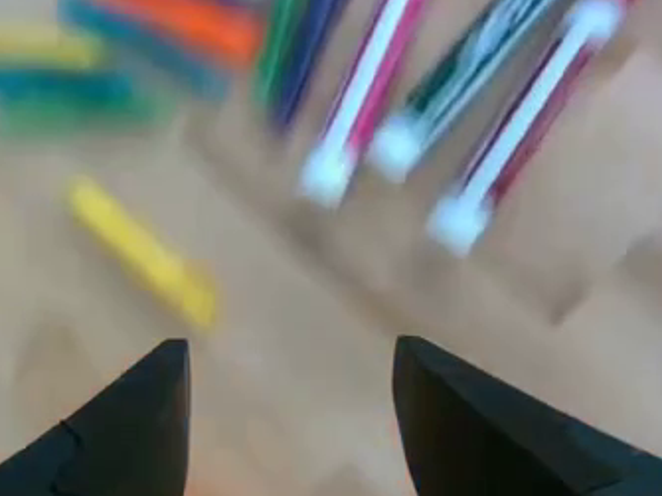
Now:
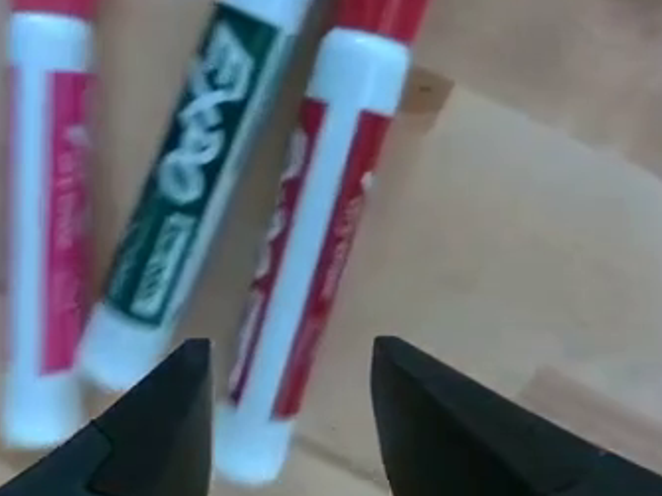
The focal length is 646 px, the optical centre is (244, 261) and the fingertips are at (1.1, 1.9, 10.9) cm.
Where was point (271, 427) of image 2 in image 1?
[481, 208]
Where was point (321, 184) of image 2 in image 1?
[550, 76]
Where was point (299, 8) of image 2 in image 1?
out of view
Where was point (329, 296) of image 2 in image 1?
[536, 142]
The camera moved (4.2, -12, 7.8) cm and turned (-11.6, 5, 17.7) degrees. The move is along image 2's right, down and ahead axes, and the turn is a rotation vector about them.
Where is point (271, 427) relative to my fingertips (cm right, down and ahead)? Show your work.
In image 1: (481, 208)
Lens distortion: small
With the camera's turn undone = (481, 208) rotated by (11.6, -5, -17.7) degrees = (381, 14)
Shift in y = 14 - 427 = -413 px
Pixels from centre = 14 - 261 = -247 px
Depth = (focal length * move down - pixels from centre * move ahead) / shift = (646 * (-12) - (-247) * 7.8) / (-413) = (-7752 - (-1926.6)) / (-413) = -5825.4 / (-413) = 14.1 cm
Right of the camera = (x - centre x) * depth / focal length = (271 - 244) * 14.1 / 646 = 0.6 cm
Down from the camera = (y - centre y) * depth / focal length = (427 - 261) * 14.1 / 646 = 3.6 cm
From the fingertips = (right, down, depth) - fingertips = (0.6, 3.6, 14.1) - (1.1, 1.9, 10.9) = (-0.5, 1.7, 3.2) cm
Would the fingertips close on that exact spot? no
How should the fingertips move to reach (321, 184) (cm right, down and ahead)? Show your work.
In image 1: (550, 76)
Lens distortion: small
With the camera's turn undone = (550, 76) rotated by (11.6, -5, -17.7) degrees = (415, -150)
Shift in y = -150 - 184 = -334 px
Pixels from centre = -150 - 261 = -411 px
Depth = (focal length * move down - pixels from centre * move ahead) / shift = (646 * (-12) - (-411) * 7.8) / (-334) = (-7752 - (-3205.8)) / (-334) = -4546.2 / (-334) = 13.6 cm
Right of the camera = (x - centre x) * depth / focal length = (321 - 244) * 13.6 / 646 = 1.6 cm
Down from the camera = (y - centre y) * depth / focal length = (184 - 261) * 13.6 / 646 = -1.6 cm
From the fingertips = (right, down, depth) - fingertips = (1.6, -1.6, 13.6) - (1.1, 1.9, 10.9) = (0.5, -3.5, 2.7) cm
Would the fingertips close on that exact spot? no
